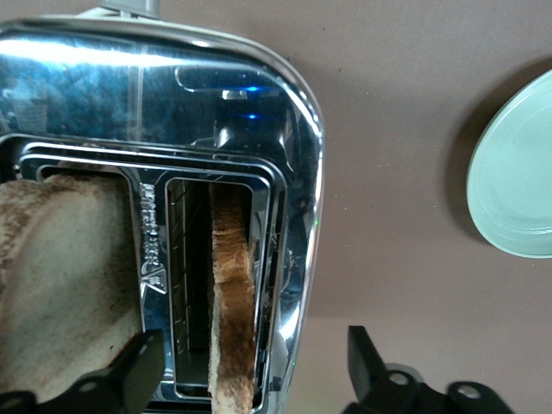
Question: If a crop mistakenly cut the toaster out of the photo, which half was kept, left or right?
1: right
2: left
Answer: 1

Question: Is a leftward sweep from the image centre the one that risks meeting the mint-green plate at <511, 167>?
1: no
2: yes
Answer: 1

